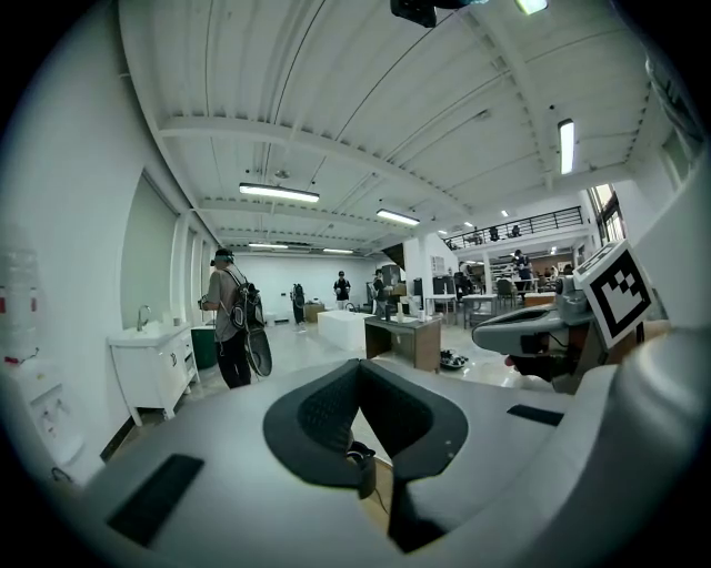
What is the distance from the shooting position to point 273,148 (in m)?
1.69

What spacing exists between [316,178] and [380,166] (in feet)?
3.56

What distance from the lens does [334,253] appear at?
20.389ft

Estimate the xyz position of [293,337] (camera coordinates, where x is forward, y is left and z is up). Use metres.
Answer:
(4.061, 1.632, -1.533)

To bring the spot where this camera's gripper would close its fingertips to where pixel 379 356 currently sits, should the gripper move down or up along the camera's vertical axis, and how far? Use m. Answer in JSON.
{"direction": "down", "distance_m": 0.998}

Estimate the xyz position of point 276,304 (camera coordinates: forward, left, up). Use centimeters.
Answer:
(515.2, 265.0, -83.8)

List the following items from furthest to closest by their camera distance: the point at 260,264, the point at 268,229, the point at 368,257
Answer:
the point at 368,257, the point at 260,264, the point at 268,229

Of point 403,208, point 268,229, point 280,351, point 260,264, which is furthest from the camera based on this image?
point 260,264

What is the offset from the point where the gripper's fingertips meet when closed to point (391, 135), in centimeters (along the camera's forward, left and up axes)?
(153.8, -42.2, 181.6)

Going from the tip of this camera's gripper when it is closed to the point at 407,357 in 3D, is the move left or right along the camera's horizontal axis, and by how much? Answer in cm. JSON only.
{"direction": "right", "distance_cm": 64.4}

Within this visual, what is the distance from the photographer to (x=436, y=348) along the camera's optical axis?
1668mm

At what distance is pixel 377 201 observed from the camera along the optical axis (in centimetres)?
339.2

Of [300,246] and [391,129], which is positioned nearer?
[391,129]

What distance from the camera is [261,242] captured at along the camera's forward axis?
4791mm

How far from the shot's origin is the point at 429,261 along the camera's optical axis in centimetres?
490.2

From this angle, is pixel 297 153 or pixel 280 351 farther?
pixel 280 351

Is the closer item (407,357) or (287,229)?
(407,357)

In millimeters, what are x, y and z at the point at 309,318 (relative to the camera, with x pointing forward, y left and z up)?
(5698, 1668, -1414)

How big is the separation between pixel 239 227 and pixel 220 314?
393.6 cm

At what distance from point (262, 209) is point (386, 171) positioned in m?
2.50

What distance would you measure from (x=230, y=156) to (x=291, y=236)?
328.8 cm

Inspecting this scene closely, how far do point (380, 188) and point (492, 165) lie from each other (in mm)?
1982

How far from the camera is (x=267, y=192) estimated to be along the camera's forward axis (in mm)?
2131

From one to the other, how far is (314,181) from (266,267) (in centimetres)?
363.2

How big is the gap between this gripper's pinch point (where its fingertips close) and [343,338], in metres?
3.20

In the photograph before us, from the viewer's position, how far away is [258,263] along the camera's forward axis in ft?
16.37

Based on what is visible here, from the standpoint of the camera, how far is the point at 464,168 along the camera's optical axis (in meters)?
2.11
